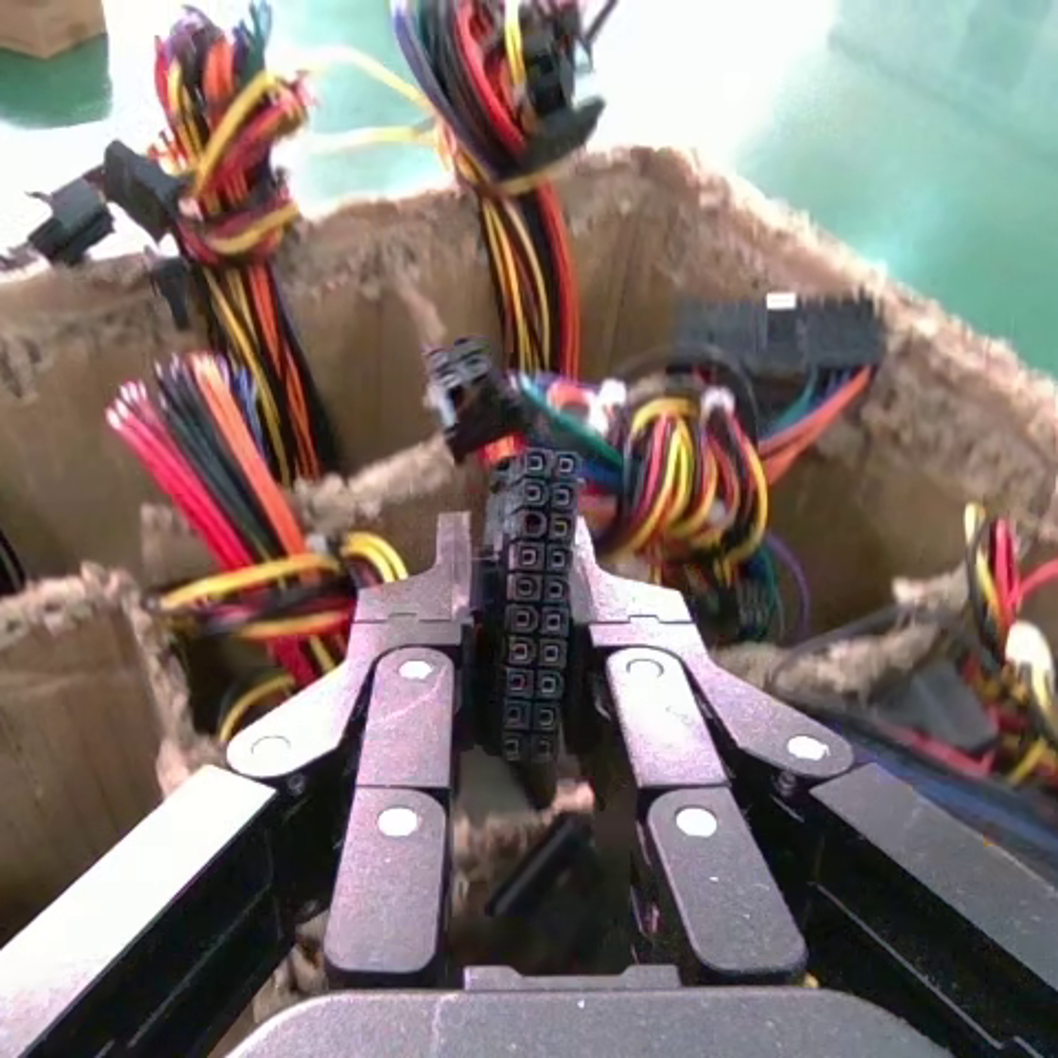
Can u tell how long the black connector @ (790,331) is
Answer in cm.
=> 4.9 cm, roughly.
